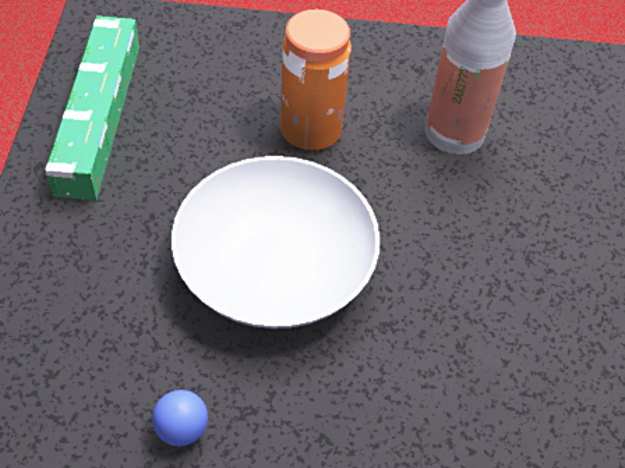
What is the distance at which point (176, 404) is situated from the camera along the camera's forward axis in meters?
0.693

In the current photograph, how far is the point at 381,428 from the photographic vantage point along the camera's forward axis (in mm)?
735

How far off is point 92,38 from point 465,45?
0.386 meters

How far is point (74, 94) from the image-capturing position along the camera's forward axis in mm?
879

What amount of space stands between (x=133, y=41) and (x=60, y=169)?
19.3cm

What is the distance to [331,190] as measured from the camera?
2.744 ft

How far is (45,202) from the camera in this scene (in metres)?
0.851

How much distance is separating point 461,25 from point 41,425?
19.40 inches

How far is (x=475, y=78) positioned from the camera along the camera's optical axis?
824 mm

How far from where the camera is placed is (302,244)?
2.731 feet

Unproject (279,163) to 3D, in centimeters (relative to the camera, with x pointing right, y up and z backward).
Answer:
(-3.1, 6.6, -83.9)

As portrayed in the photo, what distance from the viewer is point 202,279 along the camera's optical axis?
789 mm

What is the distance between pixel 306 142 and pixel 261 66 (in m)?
0.133

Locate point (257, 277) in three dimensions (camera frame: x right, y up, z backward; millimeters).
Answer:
(-49, -39, -809)

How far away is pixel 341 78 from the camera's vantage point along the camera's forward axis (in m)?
0.831

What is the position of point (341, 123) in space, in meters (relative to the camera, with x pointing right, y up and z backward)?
(0.029, 0.111, -0.893)
